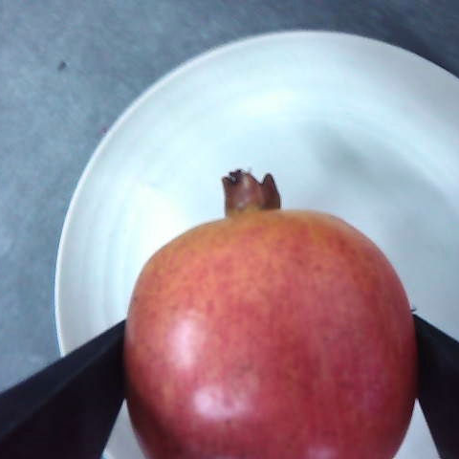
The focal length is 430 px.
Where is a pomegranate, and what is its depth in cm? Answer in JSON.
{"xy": [269, 344], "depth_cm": 8.3}
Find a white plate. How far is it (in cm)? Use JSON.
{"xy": [369, 136], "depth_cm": 18.3}
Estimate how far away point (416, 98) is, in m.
0.168
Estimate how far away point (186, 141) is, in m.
0.196
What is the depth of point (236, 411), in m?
0.080
